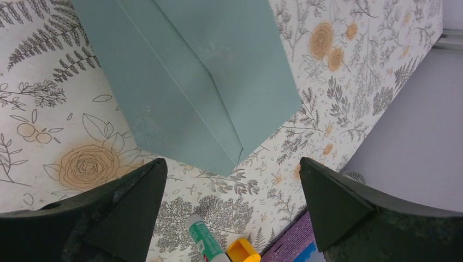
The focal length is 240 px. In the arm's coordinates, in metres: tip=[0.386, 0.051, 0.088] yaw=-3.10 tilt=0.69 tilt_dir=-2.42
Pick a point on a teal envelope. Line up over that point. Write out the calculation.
Teal envelope: pixel (191, 57)
Going straight down, the gripper lands at: (184, 120)
Error right in the picture ≈ 0.012 m
Error up in the picture ≈ 0.054 m
Picture right, in the arm's axes = (cos(yaw), sin(yaw)) = (cos(-3.10), sin(-3.10)) = (-0.999, -0.042)
Picture up, in the arm's axes = (-sin(yaw), cos(yaw)) = (0.042, -0.999)
Move = error right × picture right + error up × picture up = 0.012 × (-0.999, -0.042) + 0.054 × (0.042, -0.999) = (-0.010, -0.054) m
Target = tip + move = (0.386, 0.051) + (-0.010, -0.054) = (0.376, -0.003) m
Length of the move = √((-0.010)² + (-0.054)²) = 0.055 m
Lined up before moving (within 0.02 m)? 0.055 ≥ 0.02, so no
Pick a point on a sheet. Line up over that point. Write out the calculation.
Sheet: pixel (357, 42)
Going straight down, the gripper lands at: (184, 120)
Error right in the picture ≈ 0.245 m
Error up in the picture ≈ 0.052 m
Picture right, in the arm's axes = (cos(yaw), sin(yaw)) = (cos(-3.10), sin(-3.10)) = (-0.999, -0.042)
Picture up, in the arm's axes = (-sin(yaw), cos(yaw)) = (0.042, -0.999)
Move = error right × picture right + error up × picture up = 0.245 × (-0.999, -0.042) + 0.052 × (0.042, -0.999) = (-0.243, -0.062) m
Target = tip + move = (0.386, 0.051) + (-0.243, -0.062) = (0.143, -0.011) m
Length of the move = √((-0.243)² + (-0.062)²) = 0.251 m
Lined up before moving (within 0.02 m)? 0.251 ≥ 0.02, so no
